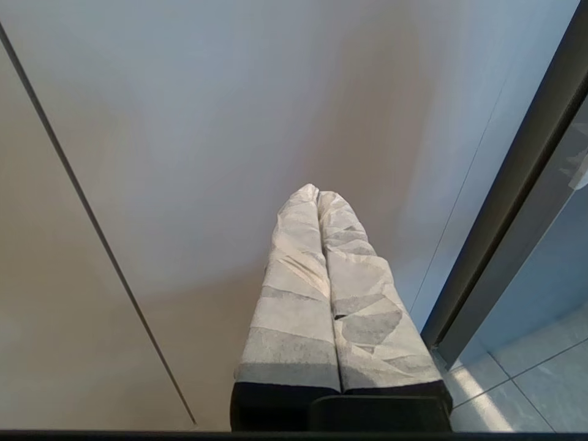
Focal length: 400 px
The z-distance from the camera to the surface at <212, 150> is 13.5 inches.
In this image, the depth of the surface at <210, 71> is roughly 11.6 inches.
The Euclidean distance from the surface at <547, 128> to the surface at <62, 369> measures 26.6 inches.
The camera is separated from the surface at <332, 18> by 12.3 inches.
